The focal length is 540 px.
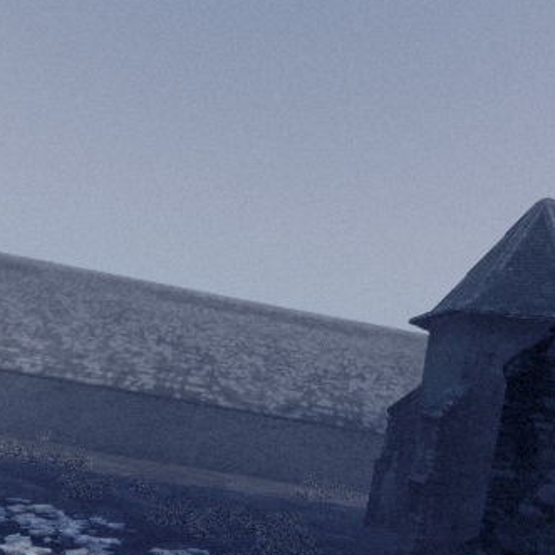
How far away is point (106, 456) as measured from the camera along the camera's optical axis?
72.0 ft

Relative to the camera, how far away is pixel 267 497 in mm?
19469

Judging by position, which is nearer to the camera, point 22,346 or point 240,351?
point 22,346

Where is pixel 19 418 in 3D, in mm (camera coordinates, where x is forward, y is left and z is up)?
(23570, 11818, -6552)

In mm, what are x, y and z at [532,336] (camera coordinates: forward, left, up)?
(15049, -7073, -1748)

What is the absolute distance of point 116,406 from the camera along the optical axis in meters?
24.3

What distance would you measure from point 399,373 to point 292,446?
27.3ft

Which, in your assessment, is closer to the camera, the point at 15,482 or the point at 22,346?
the point at 15,482

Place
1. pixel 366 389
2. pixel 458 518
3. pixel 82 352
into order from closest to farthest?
1. pixel 458 518
2. pixel 82 352
3. pixel 366 389

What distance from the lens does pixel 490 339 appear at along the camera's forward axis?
15609 mm

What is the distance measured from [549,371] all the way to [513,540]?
249 cm

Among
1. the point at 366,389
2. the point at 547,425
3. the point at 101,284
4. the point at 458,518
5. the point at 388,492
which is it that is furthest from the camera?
the point at 101,284

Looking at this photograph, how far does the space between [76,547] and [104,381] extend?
14427 mm

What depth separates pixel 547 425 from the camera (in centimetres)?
764

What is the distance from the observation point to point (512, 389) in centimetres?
802

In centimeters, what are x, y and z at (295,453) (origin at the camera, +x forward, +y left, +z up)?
(2498, -86, -860)

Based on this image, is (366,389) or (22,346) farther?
(366,389)

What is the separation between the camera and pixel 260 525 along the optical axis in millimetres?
14408

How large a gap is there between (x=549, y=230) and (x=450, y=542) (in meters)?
10.00

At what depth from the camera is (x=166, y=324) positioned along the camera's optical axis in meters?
29.2

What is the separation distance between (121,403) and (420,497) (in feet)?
49.4

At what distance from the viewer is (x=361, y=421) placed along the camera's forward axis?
25934mm

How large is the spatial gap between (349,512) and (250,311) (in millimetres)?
15092
